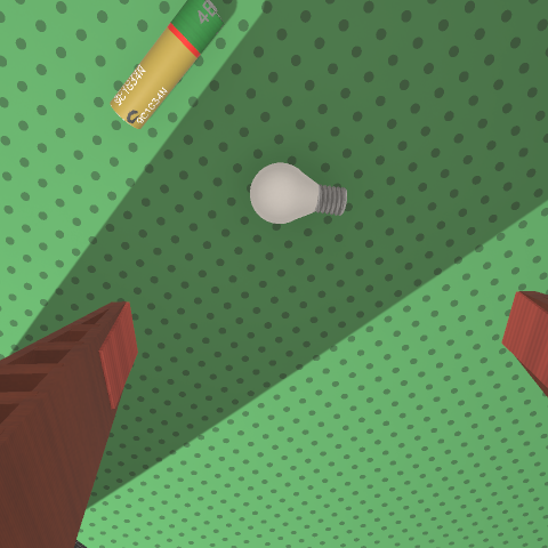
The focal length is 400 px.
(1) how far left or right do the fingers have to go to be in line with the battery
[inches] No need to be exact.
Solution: left 2
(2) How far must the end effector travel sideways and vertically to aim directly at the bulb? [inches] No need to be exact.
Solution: left 0 / up 1
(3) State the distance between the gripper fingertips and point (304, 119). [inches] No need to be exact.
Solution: 4
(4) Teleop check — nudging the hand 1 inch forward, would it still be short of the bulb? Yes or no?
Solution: yes
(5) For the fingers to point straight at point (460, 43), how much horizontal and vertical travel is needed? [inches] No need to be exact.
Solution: right 2 / up 3
